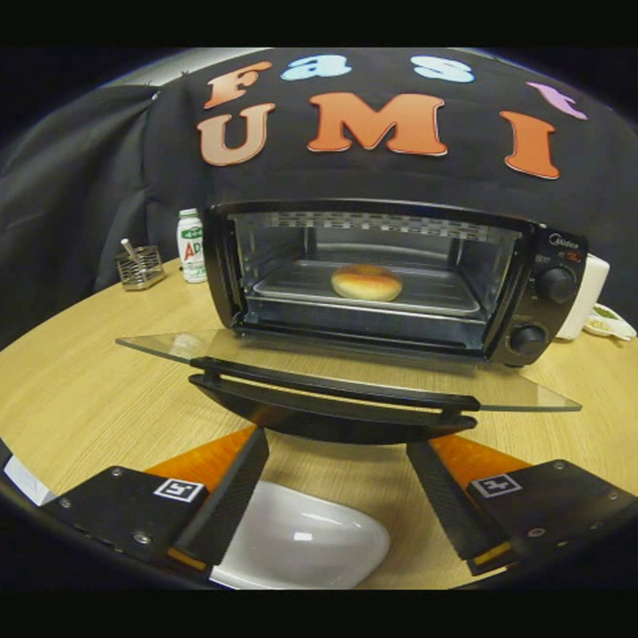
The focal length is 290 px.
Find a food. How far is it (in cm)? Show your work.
Position in the image: (365, 282)
Edges: (331, 279), (402, 285)
Apparent span = √((402 − 331)² + (285 − 279)²) = 71 px
Physical span ≈ 7.9 cm
Distance from the camera = focal length × physical span ÷ apparent span = 290 × 7.9 ÷ 71 = 32.3 cm
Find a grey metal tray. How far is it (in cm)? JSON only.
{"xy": [436, 293], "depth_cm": 31.9}
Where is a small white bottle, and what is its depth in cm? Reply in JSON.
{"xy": [188, 215], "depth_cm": 51.9}
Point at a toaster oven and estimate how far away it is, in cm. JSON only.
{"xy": [487, 267], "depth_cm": 27.5}
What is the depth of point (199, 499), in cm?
6.8
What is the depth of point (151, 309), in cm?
45.1
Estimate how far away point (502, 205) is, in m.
0.611
